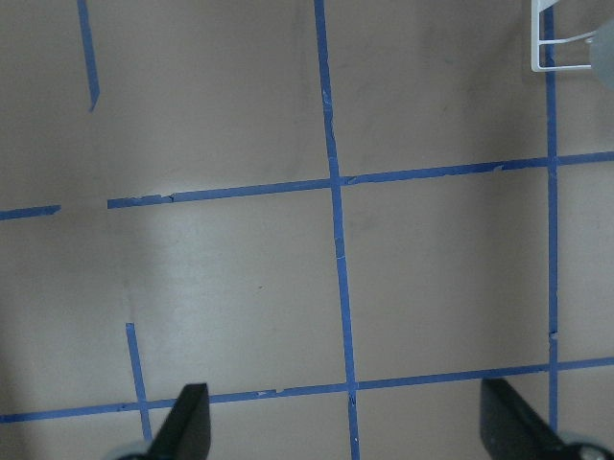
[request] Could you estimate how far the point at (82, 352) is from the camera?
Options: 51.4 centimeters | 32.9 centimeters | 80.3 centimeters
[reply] 51.4 centimeters
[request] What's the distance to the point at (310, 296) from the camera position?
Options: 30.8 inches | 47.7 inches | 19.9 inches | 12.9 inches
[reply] 19.9 inches
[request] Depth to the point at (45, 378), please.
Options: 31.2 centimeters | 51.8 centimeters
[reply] 51.8 centimeters
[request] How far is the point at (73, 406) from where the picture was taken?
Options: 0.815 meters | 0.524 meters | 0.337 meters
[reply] 0.524 meters
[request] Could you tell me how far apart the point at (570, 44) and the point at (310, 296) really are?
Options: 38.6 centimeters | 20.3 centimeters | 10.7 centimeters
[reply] 38.6 centimeters
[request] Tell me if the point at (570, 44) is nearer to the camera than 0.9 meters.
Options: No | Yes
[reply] Yes
